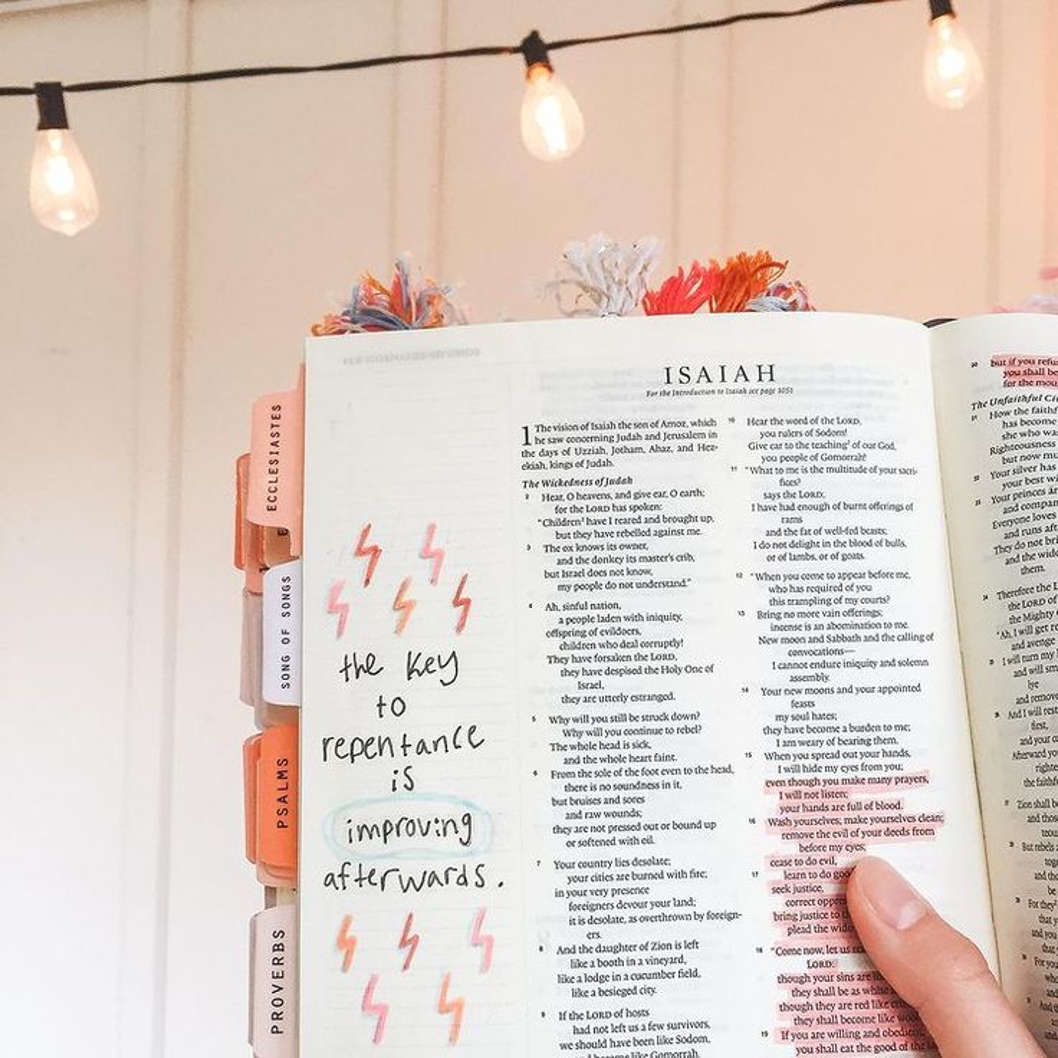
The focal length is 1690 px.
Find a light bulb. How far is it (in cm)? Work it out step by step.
Location: (59, 170)
Edges: (46, 84), (69, 235)
Span in the image = √((69 − 46)² + (235 − 84)²) = 153 px
True span ≈ 9.5 cm
Depth = focal length × true span / span in the image = 1690 × 9.5 / 153 = 104.9 cm
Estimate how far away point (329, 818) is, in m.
0.75
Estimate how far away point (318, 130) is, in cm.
119.2
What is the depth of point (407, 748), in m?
0.75
